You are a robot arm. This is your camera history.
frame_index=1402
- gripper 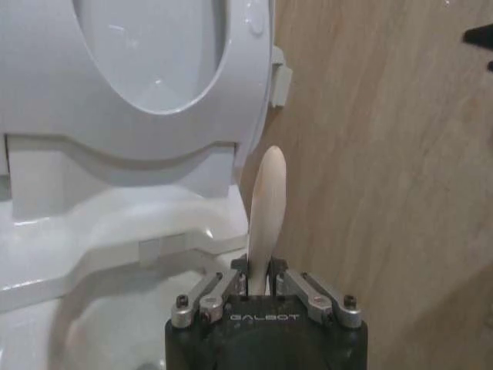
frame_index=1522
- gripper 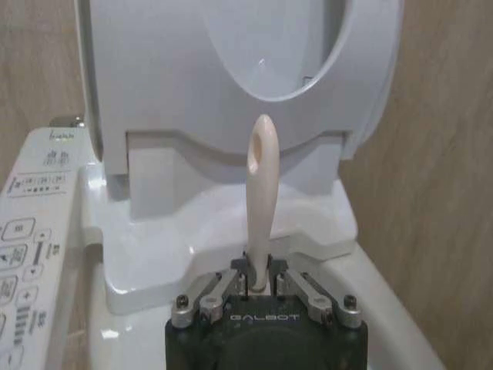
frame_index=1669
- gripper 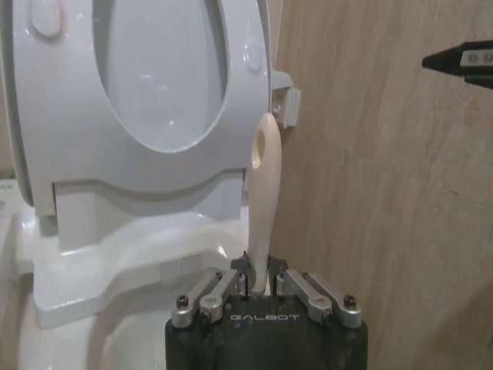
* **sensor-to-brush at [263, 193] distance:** 18.4 cm
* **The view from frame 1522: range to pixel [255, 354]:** 11.2 cm
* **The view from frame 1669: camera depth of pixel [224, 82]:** 47.2 cm
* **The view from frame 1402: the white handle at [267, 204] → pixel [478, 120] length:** 51.7 cm
